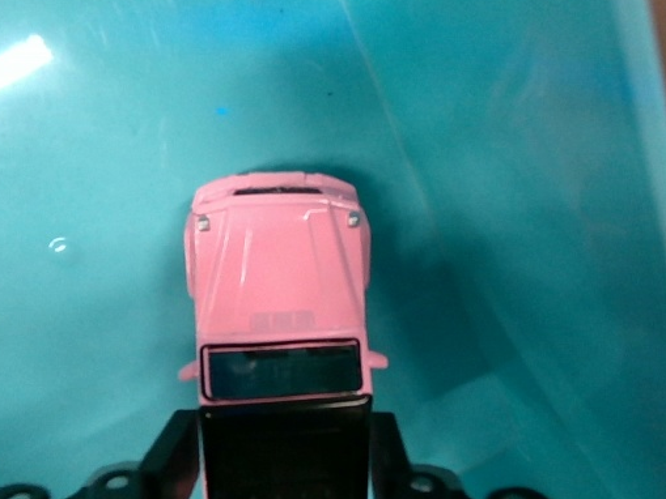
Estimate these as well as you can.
[request] In terms of distance to the camera, which is greater: the spot at x=452, y=361 or the spot at x=560, y=382?
[1] the spot at x=452, y=361 [2] the spot at x=560, y=382
[reply] [1] the spot at x=452, y=361
[request] At what distance from the camera does the spot at x=398, y=463 appear?
[1] 0.126 m [2] 0.045 m [3] 0.075 m
[reply] [1] 0.126 m
[request] depth from camera for the spot at x=139, y=135
[1] 0.156 m [2] 0.038 m [3] 0.019 m [4] 0.077 m
[reply] [1] 0.156 m
[request] Which is the closer of the two, the spot at x=308, y=372 or the spot at x=490, y=294?
[1] the spot at x=308, y=372 [2] the spot at x=490, y=294
[reply] [1] the spot at x=308, y=372
[request] depth from camera for the spot at x=263, y=149
[1] 0.075 m [2] 0.164 m [3] 0.358 m
[reply] [2] 0.164 m
